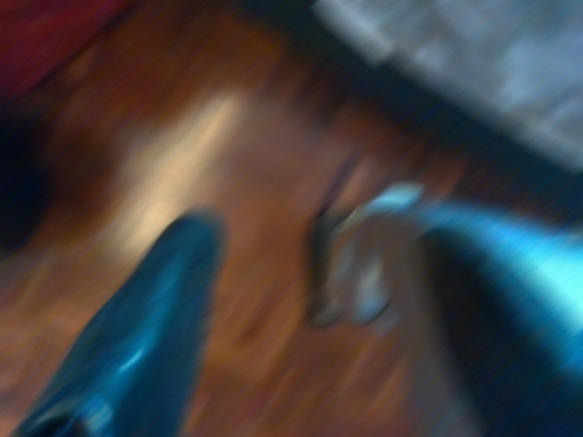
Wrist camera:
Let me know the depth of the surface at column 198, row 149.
594 millimetres
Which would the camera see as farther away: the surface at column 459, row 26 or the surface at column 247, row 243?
the surface at column 247, row 243
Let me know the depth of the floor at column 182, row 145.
591 millimetres
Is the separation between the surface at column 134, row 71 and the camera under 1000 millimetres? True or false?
true
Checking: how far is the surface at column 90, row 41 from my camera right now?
552 millimetres
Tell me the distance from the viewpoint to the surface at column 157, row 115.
582 millimetres
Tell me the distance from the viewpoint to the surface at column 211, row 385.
634 millimetres
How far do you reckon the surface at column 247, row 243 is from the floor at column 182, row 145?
189 millimetres
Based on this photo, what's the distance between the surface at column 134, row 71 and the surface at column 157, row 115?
73 millimetres
